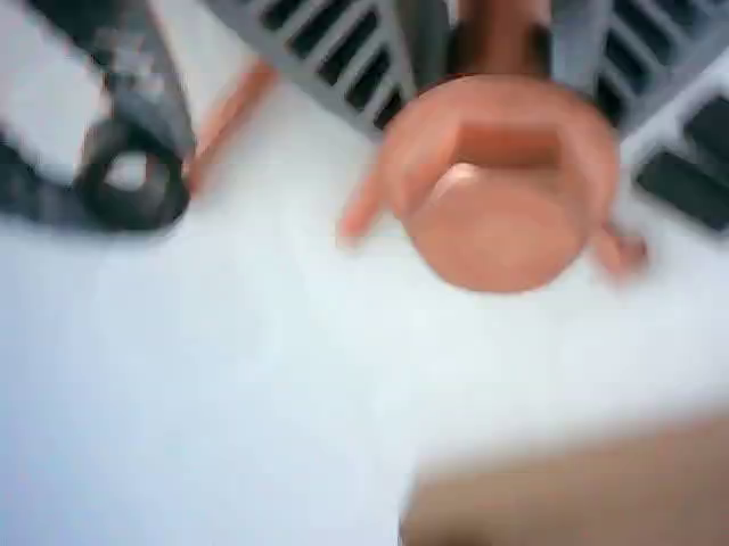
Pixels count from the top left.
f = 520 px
[INFO] pixel (587,436) distance from lens: 33.5 centimeters
[INFO] real distance pixel (608,425) to pixel (478,472): 9.4 centimeters
[INFO] depth reading for pixel (463,470): 31.9 centimeters
